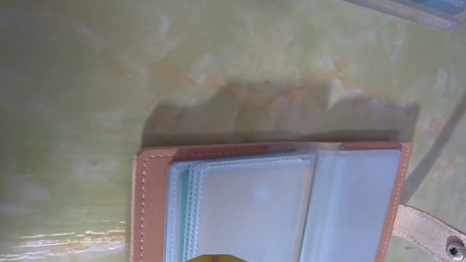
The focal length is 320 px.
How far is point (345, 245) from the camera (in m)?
0.170
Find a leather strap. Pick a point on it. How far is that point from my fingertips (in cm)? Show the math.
Where the fingertips would meet: pixel (215, 251), depth ≈ 9.5 cm
Leather strap: pixel (449, 245), depth ≈ 17.2 cm
Ahead = object depth - fingertip depth = 17.2 - 9.5 = 7.7 cm
Right of the fingertips ≈ 12.9 cm
Down from the fingertips ≈ 2.1 cm
Distance = √(ahead² + right² + down²) = √(7.7² + 12.9² + 2.1²) = 15.2 cm
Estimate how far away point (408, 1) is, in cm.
15.6
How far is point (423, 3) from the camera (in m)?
0.160
